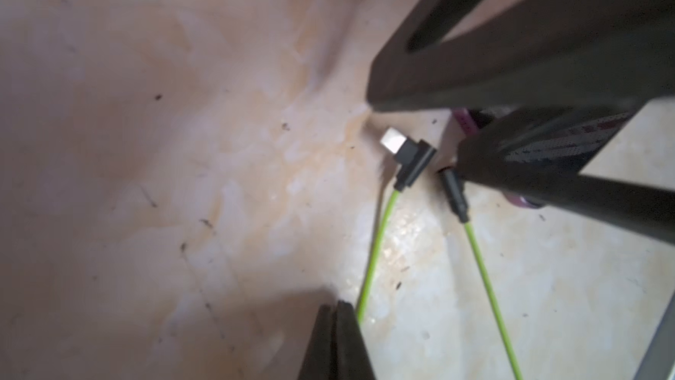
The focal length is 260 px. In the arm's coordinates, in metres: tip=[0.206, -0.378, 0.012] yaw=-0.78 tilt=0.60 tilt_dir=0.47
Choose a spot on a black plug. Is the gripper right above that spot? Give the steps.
Black plug: at (450, 180)
Where the gripper would land: (331, 312)
Gap right in the image ≈ 0.048 m
Gap up in the image ≈ 0.048 m
Image right, in the arm's axes = (cos(yaw), sin(yaw)) = (cos(-0.78), sin(-0.78)) = (0.711, -0.703)
Image up, in the arm's axes = (-sin(yaw), cos(yaw)) = (0.703, 0.711)
Move = gap right × image right + gap up × image up = 0.048 × (0.711, -0.703) + 0.048 × (0.703, 0.711) = (0.068, 0.000) m
New position = tip + move = (0.206, -0.378) + (0.068, 0.000) = (0.274, -0.378) m
Distance to move = √(0.068² + 0.000²) = 0.068 m
Lined up (within 0.02 m)? 0.068 ≥ 0.02, so no
